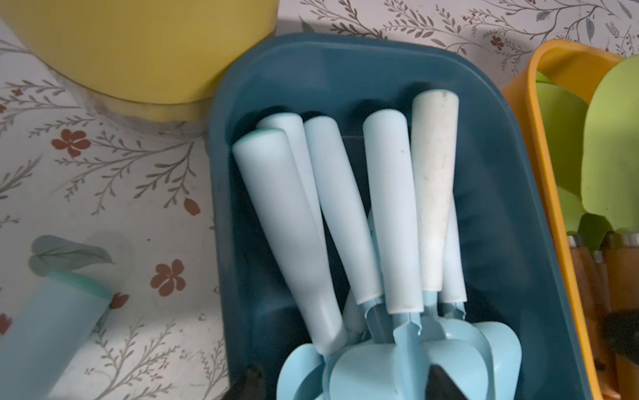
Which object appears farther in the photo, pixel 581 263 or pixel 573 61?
pixel 573 61

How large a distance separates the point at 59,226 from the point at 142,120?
0.06 meters

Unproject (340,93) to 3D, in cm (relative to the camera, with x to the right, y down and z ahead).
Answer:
(1.2, -5.4, 16.3)

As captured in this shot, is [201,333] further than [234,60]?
Yes

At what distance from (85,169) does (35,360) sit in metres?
0.08

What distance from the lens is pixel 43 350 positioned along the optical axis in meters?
0.12

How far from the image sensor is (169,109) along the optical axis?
0.14 metres

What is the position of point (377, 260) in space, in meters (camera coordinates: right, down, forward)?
(0.030, 0.030, 0.149)

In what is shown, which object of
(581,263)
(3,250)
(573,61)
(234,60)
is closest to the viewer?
(234,60)

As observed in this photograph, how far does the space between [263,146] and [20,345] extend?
0.390 ft

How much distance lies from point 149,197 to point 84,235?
0.106ft

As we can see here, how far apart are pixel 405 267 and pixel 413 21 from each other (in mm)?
209

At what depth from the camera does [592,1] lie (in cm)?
34.4

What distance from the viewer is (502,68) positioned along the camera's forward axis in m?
0.27

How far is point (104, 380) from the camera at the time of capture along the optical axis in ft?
0.46

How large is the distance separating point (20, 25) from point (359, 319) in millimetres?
161

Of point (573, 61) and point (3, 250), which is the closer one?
point (3, 250)

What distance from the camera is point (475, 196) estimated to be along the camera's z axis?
183mm

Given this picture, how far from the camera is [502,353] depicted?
0.490ft

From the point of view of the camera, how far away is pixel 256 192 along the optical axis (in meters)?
0.13

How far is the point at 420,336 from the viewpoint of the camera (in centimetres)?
13.3

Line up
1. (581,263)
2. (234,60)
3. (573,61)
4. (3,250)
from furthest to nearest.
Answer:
(573,61) → (581,263) → (3,250) → (234,60)

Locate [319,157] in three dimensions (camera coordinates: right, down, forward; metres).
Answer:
(0.001, -0.021, 0.159)
